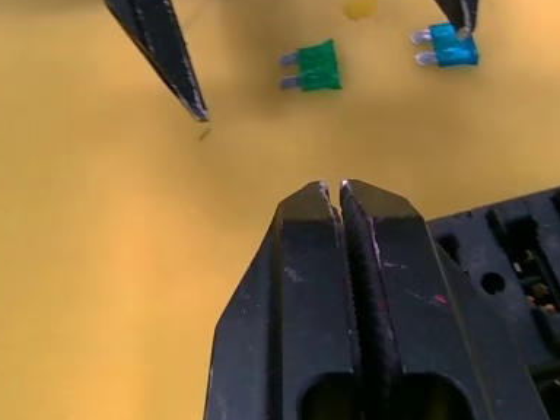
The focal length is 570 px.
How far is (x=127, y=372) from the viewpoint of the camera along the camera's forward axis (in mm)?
143

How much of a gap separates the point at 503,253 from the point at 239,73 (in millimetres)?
103

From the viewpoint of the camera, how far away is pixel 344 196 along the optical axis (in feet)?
0.331

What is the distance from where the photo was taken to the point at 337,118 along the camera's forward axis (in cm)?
17.6

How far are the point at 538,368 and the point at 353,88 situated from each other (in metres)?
0.101

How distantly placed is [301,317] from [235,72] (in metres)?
0.135

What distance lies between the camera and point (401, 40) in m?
0.189

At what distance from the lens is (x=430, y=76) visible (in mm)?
181

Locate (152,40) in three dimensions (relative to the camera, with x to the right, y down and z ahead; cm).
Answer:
(-3.1, -4.0, 13.3)

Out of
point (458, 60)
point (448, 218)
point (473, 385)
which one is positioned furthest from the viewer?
point (458, 60)

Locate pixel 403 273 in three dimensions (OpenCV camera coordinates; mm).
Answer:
(15, 8, 71)

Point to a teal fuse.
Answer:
(448, 47)

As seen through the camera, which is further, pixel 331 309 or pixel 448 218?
pixel 448 218

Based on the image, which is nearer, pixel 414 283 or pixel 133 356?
pixel 414 283

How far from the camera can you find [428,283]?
0.069m

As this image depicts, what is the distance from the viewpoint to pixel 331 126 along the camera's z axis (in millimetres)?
175

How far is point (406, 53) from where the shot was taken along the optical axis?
0.187 metres

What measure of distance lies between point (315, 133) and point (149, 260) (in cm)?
6.2
